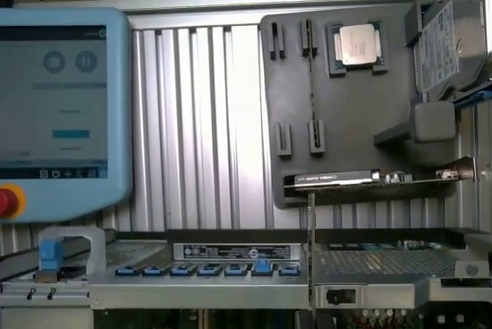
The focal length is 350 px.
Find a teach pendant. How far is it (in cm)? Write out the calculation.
Location: (54, 104)
Edges: (66, 9), (66, 220)
Apparent size = 220 - 9 = 211 px
Physical size ≈ 22.3 cm
Depth = focal length * physical size / apparent size = 350 * 22.3 / 211 = 37.0 cm
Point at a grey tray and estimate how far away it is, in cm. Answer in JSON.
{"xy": [358, 122], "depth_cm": 39.6}
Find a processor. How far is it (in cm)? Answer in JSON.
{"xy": [358, 43], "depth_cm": 38.1}
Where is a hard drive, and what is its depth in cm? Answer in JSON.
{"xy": [461, 38], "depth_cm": 28.8}
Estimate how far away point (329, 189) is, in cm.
33.2
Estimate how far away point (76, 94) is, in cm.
37.4
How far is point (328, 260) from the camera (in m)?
0.31
